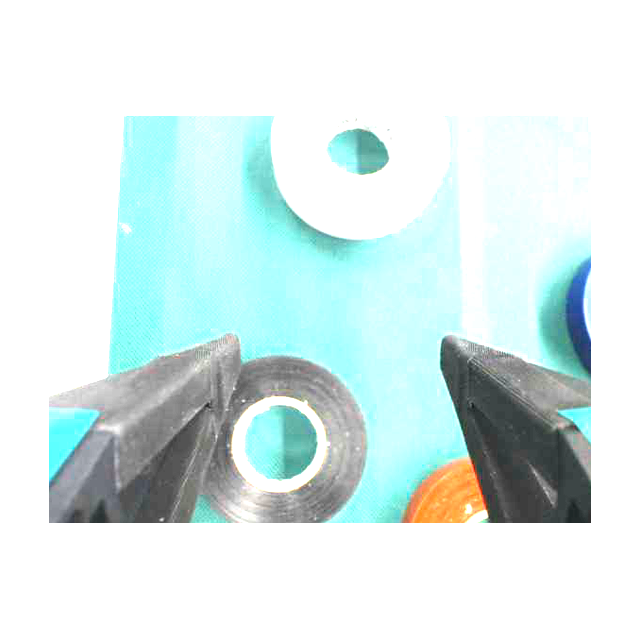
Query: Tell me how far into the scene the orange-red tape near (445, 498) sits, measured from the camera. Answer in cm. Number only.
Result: 23.5
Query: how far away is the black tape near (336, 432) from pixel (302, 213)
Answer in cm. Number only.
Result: 9.5
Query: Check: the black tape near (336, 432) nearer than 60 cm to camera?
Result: Yes
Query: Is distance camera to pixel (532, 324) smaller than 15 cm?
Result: No
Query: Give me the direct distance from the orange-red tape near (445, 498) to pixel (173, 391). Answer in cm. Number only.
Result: 15.2
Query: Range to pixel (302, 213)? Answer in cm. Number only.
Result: 26.2
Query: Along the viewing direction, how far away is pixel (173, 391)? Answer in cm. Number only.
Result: 11.6
